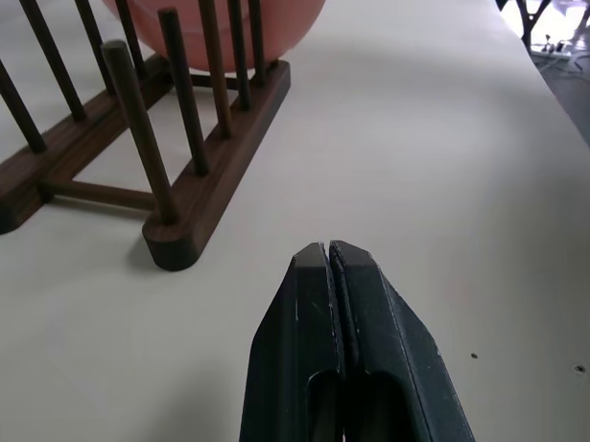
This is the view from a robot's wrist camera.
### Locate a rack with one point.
(216, 182)

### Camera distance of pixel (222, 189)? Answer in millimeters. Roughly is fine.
211 mm

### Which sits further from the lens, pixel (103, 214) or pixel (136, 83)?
Pixel (103, 214)

